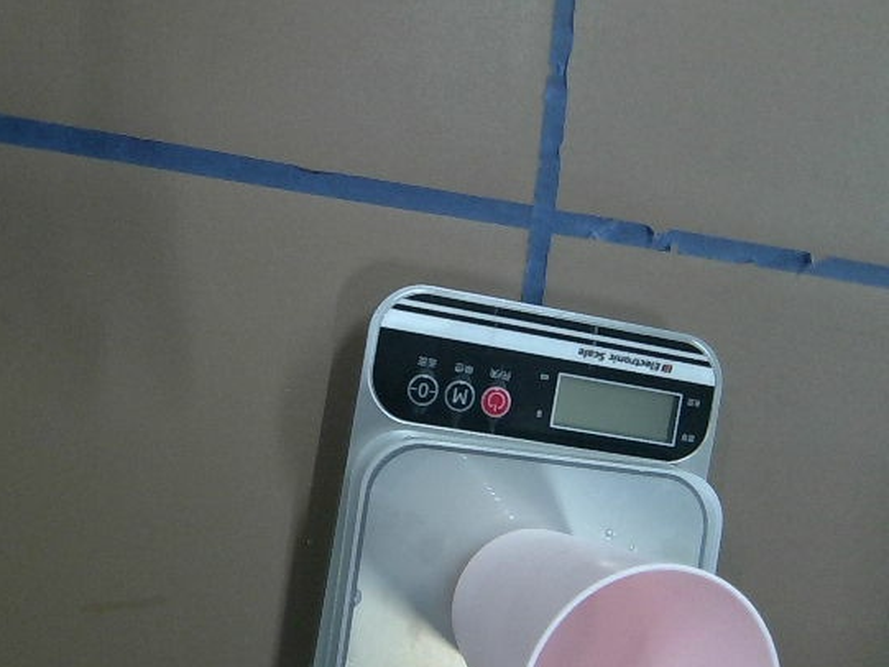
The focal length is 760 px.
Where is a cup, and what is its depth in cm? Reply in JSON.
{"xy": [602, 656], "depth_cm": 26.7}
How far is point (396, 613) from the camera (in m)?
0.275
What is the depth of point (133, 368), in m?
0.285
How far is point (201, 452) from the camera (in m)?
0.291
